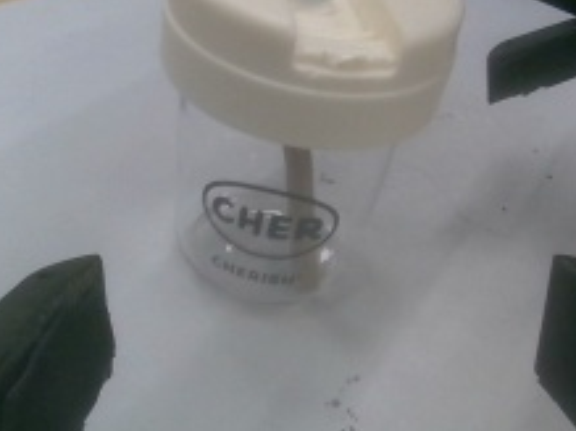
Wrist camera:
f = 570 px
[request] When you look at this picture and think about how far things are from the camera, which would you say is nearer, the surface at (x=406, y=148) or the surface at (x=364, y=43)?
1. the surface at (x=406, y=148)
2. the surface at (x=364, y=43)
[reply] 2
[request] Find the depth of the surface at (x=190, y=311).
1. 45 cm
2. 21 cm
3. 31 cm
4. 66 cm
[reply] 2
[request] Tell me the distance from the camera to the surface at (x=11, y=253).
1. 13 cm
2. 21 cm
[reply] 2
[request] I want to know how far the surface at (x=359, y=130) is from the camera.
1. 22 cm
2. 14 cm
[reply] 2
